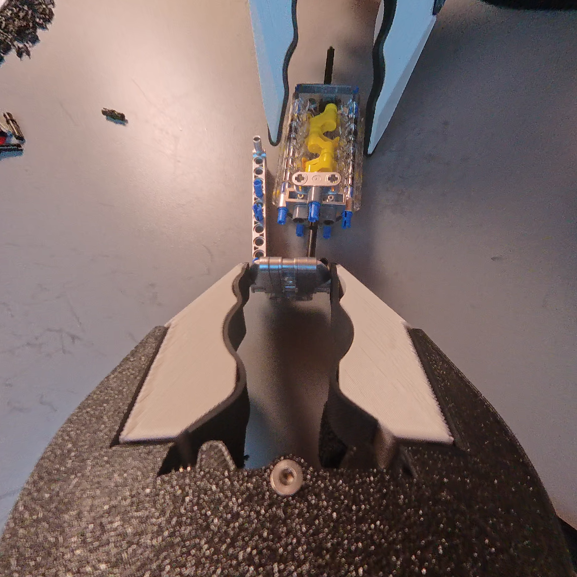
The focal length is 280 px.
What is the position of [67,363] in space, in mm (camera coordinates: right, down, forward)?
(-125, 43, 162)

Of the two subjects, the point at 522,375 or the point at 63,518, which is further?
the point at 522,375

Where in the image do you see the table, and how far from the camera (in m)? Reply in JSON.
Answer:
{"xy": [137, 238], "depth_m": 0.183}

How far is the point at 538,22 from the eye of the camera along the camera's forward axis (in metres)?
0.213

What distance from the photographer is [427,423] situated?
64mm

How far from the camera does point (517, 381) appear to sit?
0.144m

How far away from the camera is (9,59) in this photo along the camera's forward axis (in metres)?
0.234

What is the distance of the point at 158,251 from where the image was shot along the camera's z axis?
0.587 ft

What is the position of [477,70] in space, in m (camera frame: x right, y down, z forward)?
(0.134, -0.153, 0.204)

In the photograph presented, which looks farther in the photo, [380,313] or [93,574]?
[380,313]

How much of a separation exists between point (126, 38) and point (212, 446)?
12.18 inches

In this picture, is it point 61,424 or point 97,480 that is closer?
point 97,480

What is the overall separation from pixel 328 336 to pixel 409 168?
0.400ft

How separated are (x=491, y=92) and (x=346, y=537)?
267 millimetres

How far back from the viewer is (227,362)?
80mm

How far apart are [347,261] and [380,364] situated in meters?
0.099

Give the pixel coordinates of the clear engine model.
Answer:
(320, 165)

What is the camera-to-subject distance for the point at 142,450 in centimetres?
5.9

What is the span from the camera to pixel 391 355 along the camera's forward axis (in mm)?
83
